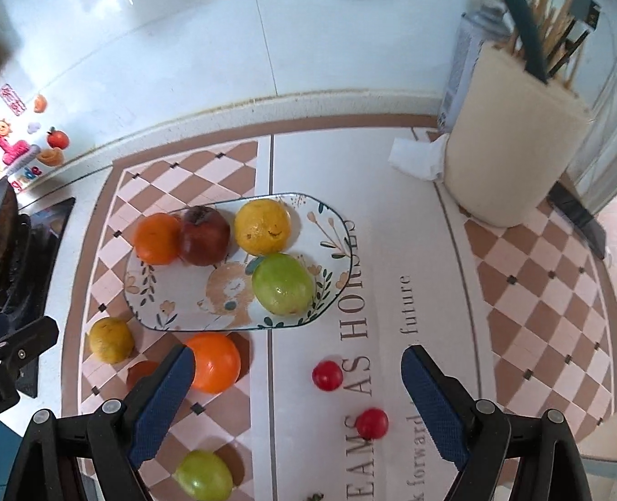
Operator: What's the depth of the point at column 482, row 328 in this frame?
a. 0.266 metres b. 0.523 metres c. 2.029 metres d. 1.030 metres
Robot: a. 0.266 metres
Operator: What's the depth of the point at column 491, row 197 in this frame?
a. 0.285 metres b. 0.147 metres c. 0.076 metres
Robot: a. 0.285 metres
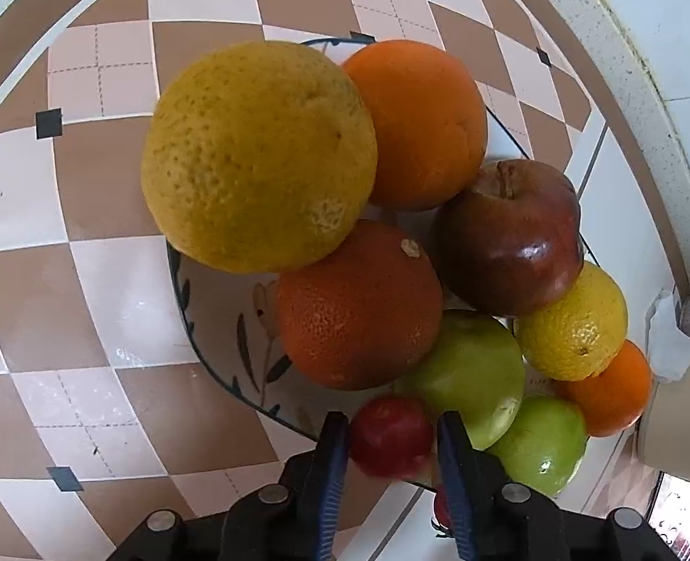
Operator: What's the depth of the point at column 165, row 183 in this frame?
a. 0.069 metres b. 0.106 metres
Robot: a. 0.069 metres
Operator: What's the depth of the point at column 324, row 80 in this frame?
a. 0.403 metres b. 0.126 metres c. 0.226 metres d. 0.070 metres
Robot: d. 0.070 metres
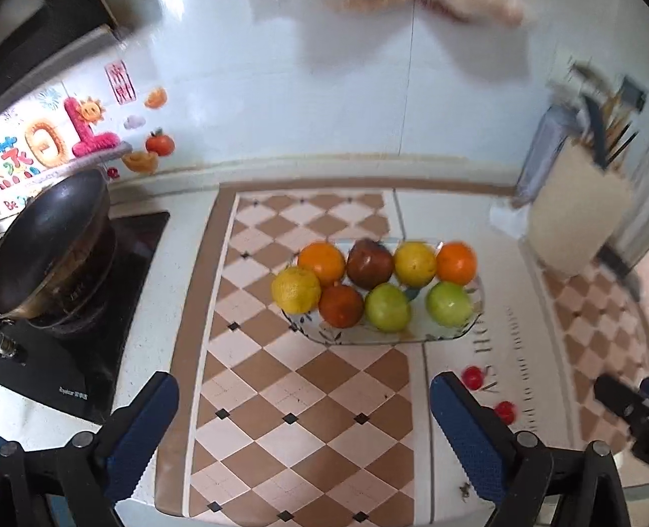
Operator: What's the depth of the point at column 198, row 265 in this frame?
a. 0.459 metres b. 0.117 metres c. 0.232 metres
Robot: a. 0.459 metres
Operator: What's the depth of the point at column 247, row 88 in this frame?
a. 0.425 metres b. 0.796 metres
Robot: a. 0.425 metres
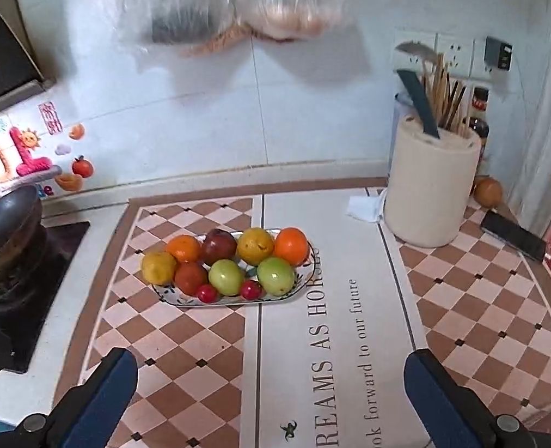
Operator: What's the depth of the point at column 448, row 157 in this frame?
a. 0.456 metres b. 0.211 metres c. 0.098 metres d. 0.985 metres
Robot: a. 0.456 metres
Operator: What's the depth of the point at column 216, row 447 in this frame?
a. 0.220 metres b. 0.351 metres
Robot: b. 0.351 metres
